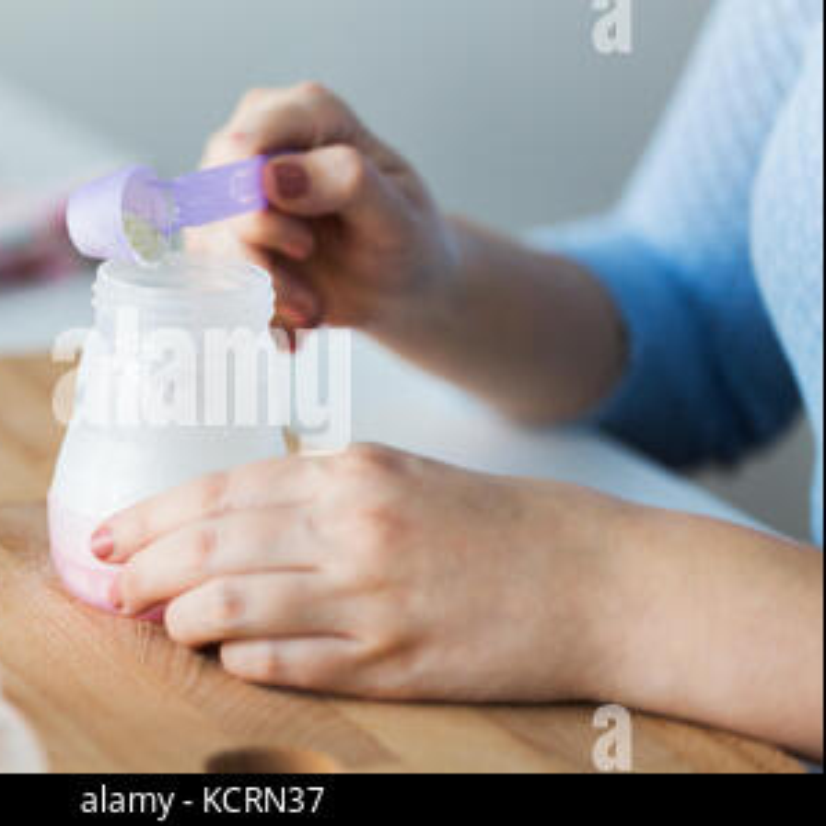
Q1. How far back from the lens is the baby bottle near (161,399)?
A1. The depth is 810mm.

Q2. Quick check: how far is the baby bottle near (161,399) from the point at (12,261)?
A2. Best guess: 365mm.

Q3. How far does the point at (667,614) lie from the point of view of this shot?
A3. Its depth is about 780mm.

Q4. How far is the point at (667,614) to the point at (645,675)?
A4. 19mm or so.

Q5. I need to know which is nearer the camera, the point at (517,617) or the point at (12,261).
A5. The point at (517,617) is in front.

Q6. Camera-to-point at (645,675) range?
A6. Roughly 783mm from the viewpoint.

